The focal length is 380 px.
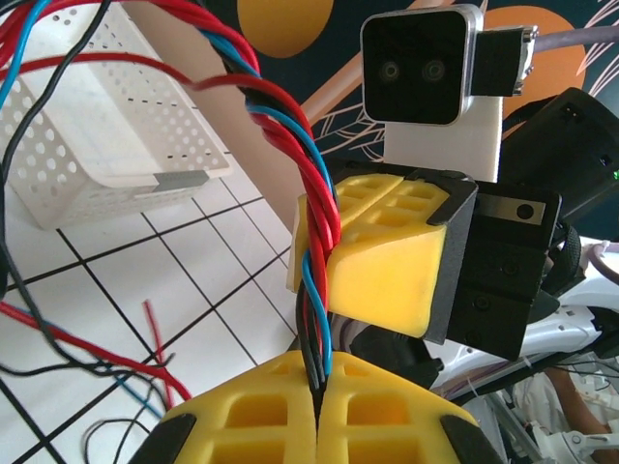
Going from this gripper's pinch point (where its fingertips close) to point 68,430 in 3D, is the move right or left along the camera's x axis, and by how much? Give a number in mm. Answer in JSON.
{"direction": "left", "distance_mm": 156}

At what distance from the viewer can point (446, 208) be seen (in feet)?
0.390

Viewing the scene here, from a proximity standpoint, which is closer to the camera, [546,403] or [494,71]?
[494,71]

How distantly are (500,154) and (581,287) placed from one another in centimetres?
17.2

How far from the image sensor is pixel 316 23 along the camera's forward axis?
0.658m

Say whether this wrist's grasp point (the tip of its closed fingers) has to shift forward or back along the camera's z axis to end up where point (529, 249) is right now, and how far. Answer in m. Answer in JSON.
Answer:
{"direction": "forward", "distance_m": 0.054}

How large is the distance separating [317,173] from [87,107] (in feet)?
1.493

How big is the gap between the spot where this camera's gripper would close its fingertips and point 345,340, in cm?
37.1

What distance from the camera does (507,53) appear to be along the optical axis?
0.460 feet

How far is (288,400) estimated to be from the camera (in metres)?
0.069

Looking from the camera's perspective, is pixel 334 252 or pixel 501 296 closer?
pixel 334 252

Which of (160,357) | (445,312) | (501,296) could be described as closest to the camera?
(445,312)

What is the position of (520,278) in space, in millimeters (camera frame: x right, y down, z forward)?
(83, 17, 147)

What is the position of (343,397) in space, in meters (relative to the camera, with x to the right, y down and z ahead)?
(0.007, 0.030, 0.070)

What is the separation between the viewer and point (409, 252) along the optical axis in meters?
0.104

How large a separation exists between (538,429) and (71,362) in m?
1.252

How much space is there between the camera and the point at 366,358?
0.395m

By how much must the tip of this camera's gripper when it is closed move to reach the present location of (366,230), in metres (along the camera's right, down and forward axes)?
(0.015, -0.035, 0.014)

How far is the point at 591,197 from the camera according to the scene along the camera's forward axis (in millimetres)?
201

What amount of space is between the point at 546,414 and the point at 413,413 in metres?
1.407

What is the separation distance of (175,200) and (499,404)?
39.94 inches

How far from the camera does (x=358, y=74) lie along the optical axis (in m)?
0.660

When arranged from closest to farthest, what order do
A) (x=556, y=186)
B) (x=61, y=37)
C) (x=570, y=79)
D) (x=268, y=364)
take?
(x=268, y=364) < (x=556, y=186) < (x=61, y=37) < (x=570, y=79)

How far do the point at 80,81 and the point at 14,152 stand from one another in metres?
0.209

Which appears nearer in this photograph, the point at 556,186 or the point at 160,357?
the point at 556,186

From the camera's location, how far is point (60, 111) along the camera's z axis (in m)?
0.403

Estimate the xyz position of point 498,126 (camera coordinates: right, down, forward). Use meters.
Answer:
(0.078, -0.044, 0.156)
